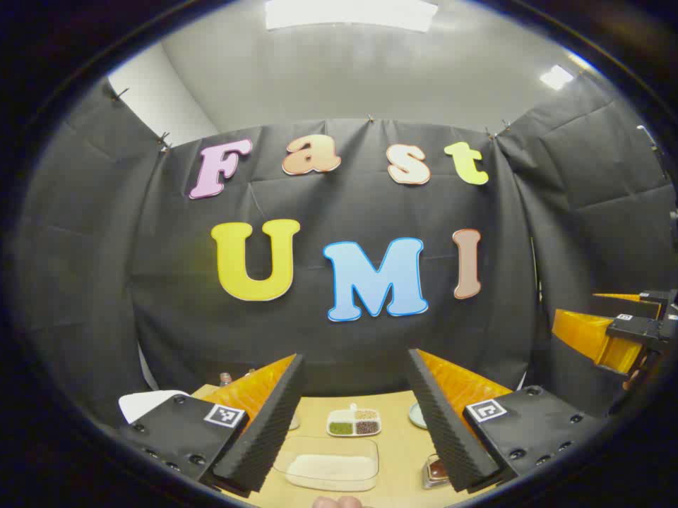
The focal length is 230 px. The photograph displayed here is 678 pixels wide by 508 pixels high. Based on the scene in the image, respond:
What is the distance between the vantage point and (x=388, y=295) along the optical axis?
81.1 cm

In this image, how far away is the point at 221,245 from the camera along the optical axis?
0.81 meters

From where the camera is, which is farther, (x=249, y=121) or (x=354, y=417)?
(x=249, y=121)

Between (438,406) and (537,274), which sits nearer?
(438,406)

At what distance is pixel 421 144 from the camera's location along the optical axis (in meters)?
0.88

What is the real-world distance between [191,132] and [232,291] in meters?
1.95

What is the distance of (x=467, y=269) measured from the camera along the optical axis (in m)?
0.80

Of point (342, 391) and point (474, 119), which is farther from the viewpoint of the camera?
point (474, 119)

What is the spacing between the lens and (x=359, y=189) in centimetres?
86.2

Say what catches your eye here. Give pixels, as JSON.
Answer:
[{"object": "wooden table", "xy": [395, 451]}, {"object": "rice cooker", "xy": [145, 404]}]

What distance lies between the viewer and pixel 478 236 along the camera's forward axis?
808 mm

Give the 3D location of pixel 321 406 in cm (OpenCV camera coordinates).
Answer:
(-7.7, 65.4, 67.1)

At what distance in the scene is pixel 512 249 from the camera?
68.8cm

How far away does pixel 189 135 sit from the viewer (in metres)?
1.50

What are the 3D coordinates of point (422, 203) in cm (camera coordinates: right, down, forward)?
(33.4, -23.3, 84.2)

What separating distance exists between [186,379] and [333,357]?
752 millimetres

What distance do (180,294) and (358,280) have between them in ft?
2.47

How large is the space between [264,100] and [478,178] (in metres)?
2.13
